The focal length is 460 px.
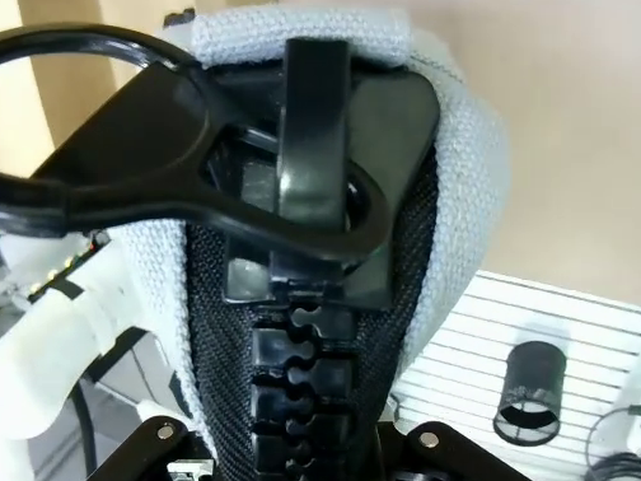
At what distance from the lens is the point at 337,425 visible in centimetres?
7.3

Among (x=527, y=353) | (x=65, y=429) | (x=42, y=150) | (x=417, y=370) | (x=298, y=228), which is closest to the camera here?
(x=298, y=228)

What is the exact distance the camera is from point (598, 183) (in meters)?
0.260

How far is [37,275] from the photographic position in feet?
6.271

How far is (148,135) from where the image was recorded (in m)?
0.069

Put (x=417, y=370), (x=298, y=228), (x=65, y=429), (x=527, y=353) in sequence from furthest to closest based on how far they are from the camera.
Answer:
(x=65, y=429), (x=417, y=370), (x=527, y=353), (x=298, y=228)

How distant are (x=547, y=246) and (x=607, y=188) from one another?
0.198ft

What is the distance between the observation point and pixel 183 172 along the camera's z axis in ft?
0.207

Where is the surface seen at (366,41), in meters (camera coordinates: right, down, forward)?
(0.009, -0.036, 0.078)

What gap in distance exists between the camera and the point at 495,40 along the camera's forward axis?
0.246 meters

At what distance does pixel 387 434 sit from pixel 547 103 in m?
0.230

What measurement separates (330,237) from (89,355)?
572 millimetres

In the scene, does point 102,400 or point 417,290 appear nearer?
point 417,290

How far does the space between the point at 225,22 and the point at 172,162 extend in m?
0.032

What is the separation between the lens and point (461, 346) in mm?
561

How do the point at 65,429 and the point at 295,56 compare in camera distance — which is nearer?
the point at 295,56

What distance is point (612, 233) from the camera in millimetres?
270

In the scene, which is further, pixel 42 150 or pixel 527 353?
pixel 527 353

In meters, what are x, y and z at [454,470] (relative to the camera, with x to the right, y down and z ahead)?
(0.032, 0.052, 0.095)

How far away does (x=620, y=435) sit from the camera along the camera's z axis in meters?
0.500

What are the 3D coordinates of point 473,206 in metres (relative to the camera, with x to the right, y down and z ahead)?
(0.028, -0.006, 0.080)

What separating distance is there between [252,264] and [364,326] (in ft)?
0.067

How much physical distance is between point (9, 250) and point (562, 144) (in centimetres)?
218.6
